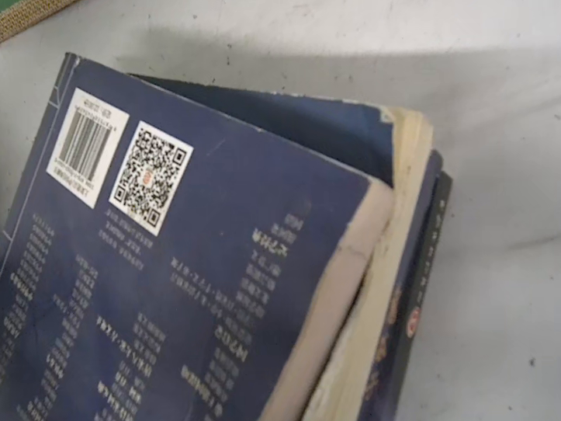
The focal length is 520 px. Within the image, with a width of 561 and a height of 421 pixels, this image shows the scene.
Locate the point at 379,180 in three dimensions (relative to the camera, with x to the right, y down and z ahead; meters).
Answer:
(0.020, -0.006, 0.113)

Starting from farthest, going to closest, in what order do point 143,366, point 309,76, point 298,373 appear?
1. point 309,76
2. point 143,366
3. point 298,373

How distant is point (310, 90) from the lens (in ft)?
0.598

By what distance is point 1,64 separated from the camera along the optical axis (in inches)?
11.49

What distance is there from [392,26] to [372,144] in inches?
2.71

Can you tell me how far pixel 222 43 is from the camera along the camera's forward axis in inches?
8.10

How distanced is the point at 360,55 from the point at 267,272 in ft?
0.288

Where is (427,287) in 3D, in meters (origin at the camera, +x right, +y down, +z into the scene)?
(0.040, 0.020, 0.155)

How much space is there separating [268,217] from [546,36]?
9.0 cm

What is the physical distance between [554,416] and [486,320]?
2.5cm

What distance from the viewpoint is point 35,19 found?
270 millimetres

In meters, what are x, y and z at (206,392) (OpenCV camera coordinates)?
(-0.018, 0.040, 0.123)

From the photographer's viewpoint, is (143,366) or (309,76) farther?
(309,76)

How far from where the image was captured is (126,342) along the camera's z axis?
0.140 m

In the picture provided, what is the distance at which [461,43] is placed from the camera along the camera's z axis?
0.159m

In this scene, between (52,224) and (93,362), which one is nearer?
(93,362)

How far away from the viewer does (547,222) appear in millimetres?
143

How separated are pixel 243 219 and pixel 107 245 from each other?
5.1 centimetres

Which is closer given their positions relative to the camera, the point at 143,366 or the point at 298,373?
the point at 298,373

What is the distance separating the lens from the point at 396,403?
0.151 meters

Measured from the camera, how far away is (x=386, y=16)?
0.172 m

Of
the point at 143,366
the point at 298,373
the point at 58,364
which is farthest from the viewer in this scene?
the point at 58,364

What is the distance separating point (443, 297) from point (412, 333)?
13 mm
